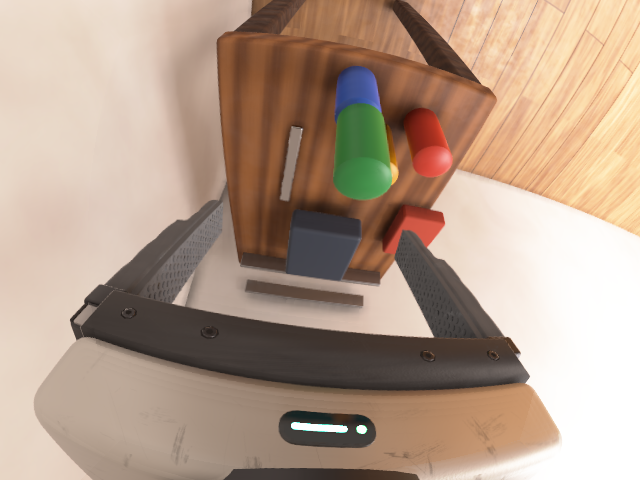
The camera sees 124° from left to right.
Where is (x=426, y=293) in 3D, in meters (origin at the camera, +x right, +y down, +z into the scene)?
(0.058, 0.029, 0.153)

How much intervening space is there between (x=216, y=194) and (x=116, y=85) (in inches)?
27.13

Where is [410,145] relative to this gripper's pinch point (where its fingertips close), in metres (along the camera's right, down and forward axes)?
(0.123, -0.115, 0.148)

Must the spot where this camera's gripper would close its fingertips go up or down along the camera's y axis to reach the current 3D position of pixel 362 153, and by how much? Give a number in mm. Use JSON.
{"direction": "up", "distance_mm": 64}

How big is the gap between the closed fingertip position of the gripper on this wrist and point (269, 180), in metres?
0.34

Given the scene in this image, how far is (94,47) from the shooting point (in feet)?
0.81

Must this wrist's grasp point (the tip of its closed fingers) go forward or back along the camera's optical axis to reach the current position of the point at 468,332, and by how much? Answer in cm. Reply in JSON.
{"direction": "back", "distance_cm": 10.1}

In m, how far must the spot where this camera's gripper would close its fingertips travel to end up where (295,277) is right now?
0.74

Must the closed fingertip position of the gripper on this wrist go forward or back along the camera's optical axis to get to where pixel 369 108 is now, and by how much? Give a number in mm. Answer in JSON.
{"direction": "forward", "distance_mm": 69}

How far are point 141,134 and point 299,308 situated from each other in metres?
0.65

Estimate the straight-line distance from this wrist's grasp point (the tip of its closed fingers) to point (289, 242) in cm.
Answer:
34.7

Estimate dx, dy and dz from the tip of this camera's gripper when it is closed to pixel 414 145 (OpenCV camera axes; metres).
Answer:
(0.124, -0.111, 0.135)

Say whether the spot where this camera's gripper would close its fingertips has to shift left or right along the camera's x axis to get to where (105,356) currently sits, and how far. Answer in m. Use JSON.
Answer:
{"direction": "left", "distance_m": 0.043}

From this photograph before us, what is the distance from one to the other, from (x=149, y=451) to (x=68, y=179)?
0.40 metres

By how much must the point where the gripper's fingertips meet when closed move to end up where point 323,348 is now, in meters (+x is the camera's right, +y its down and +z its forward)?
(0.007, 0.034, -0.137)

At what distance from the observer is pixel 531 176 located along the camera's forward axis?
1.36m

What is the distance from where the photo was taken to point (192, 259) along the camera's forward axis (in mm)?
149

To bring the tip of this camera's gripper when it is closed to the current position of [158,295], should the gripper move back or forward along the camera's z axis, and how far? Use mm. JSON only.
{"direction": "back", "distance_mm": 99}

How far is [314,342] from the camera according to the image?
0.07m

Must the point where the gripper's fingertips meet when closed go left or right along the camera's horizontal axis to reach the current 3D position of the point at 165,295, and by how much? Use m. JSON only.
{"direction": "left", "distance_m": 0.061}
